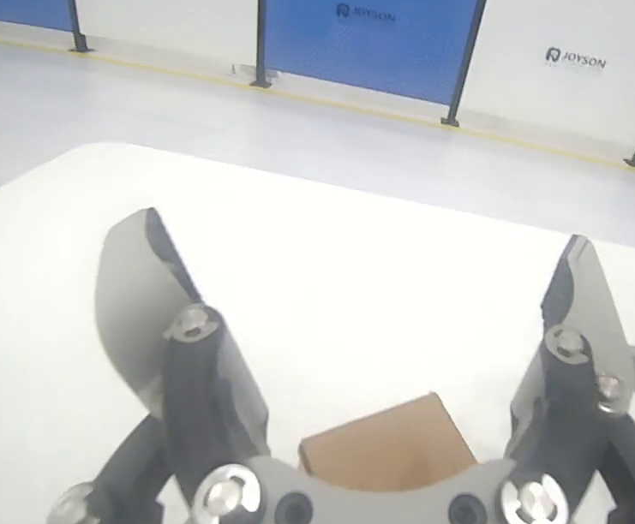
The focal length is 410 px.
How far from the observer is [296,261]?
17.83 inches

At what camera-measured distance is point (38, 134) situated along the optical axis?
84.52 inches

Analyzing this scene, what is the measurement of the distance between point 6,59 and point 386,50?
107.38 inches

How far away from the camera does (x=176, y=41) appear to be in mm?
3185

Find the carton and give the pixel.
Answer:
(387,443)

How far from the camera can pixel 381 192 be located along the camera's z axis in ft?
6.691

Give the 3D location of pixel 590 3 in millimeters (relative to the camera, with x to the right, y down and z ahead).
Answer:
(1723, -1653, 2228)

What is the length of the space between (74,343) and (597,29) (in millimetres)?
3216

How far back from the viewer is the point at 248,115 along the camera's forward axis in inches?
105.06

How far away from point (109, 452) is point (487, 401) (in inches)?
10.70

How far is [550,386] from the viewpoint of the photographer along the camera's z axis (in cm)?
8.0

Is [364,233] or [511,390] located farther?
[364,233]

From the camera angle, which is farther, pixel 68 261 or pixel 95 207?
pixel 95 207

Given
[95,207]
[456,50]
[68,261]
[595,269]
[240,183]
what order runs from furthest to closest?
[456,50], [240,183], [95,207], [68,261], [595,269]

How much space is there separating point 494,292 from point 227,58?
3273 mm

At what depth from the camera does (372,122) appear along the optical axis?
2838 millimetres

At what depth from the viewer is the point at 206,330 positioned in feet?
0.309

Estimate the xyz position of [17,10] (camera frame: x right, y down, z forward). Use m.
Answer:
(-2.401, -1.994, 3.350)
